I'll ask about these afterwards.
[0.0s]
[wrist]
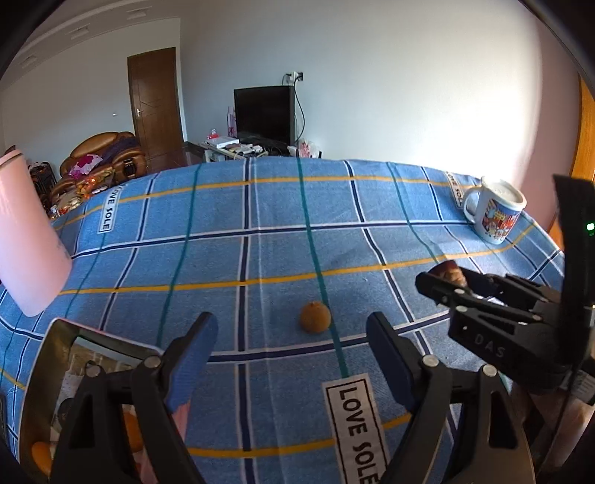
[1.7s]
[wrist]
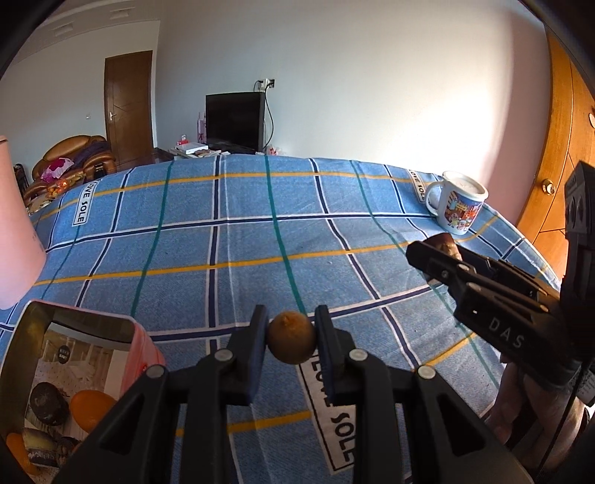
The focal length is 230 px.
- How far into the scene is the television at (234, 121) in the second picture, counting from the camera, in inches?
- I'd say 57.3 inches.
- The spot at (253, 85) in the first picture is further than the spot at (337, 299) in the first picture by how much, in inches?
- That's about 55.3 inches.
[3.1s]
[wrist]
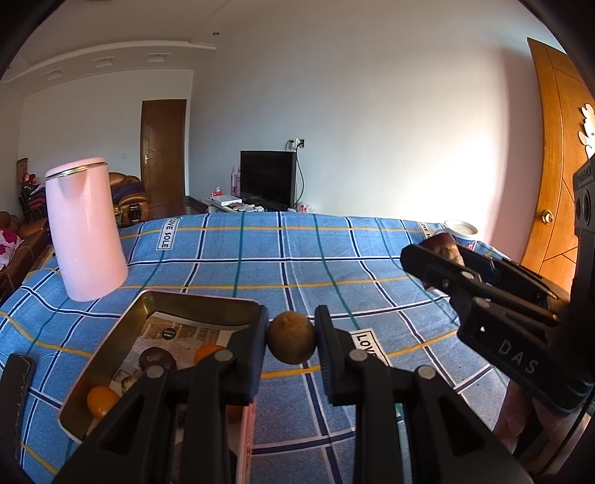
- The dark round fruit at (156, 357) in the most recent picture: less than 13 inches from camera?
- Yep
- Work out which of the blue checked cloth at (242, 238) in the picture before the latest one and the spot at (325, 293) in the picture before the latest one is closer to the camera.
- The spot at (325, 293) in the picture before the latest one is closer to the camera.
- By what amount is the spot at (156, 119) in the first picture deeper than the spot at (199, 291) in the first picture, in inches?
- 107.5 inches, approximately.
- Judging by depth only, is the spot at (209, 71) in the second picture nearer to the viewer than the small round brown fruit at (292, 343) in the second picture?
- Nope
